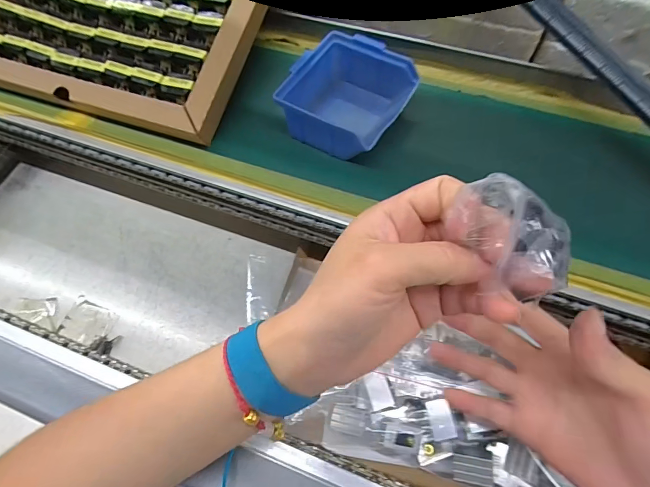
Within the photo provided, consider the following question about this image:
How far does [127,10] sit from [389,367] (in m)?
0.419

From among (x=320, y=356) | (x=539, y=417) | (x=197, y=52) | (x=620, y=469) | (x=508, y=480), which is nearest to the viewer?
(x=320, y=356)

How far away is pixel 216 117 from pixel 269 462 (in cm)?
28.5

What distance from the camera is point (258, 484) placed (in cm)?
24.0

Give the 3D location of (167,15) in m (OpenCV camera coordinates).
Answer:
(-0.149, -0.216, 0.363)

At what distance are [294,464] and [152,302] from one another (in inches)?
9.99

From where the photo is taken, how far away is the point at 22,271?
443 mm

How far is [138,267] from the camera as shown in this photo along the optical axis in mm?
437

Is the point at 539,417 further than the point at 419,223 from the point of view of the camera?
Yes

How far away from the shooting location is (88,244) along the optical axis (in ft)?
1.486

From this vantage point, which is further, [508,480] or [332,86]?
[332,86]

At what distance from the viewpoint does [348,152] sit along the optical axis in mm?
334

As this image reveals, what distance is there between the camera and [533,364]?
0.829ft

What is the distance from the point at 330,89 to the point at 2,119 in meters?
0.346

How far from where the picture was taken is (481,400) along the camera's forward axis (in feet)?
0.871

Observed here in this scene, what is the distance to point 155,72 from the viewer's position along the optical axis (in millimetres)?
345

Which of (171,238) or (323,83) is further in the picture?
(171,238)

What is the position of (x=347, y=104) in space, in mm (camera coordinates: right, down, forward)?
(22, -135, 372)

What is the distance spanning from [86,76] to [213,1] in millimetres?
140

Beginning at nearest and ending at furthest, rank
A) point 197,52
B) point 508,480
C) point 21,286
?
point 508,480, point 197,52, point 21,286

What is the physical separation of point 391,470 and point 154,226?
361 mm

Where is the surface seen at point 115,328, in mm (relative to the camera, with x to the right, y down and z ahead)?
(-224, 91, 410)

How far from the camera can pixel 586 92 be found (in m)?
0.356
